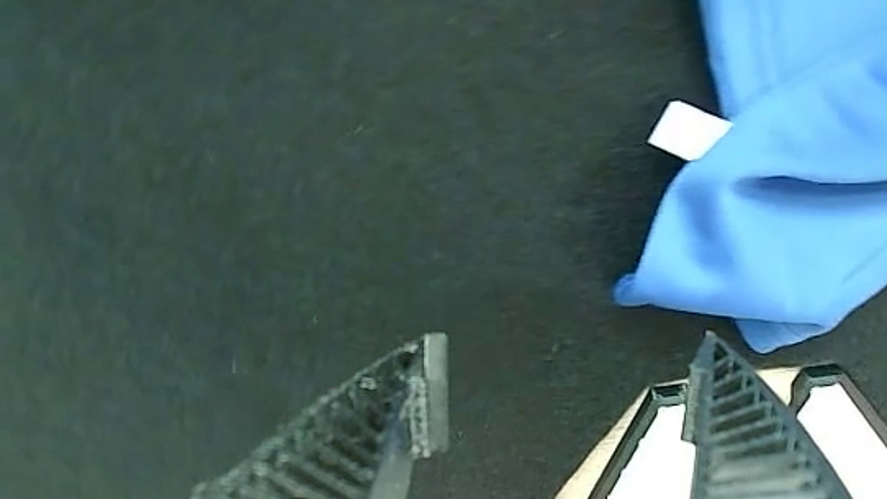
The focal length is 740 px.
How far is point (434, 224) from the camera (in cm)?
24.9
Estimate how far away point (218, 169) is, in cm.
24.4
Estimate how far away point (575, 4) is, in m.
0.221
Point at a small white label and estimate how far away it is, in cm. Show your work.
Pixel: (675, 128)
Edges: (658, 119), (713, 144)
Size in pixels = √((713 − 658)² + (144 − 119)²) = 60 px
True size ≈ 1.9 cm
Depth = focal length × true size ÷ size in pixels = 740 × 1.9 ÷ 60 = 23.4 cm
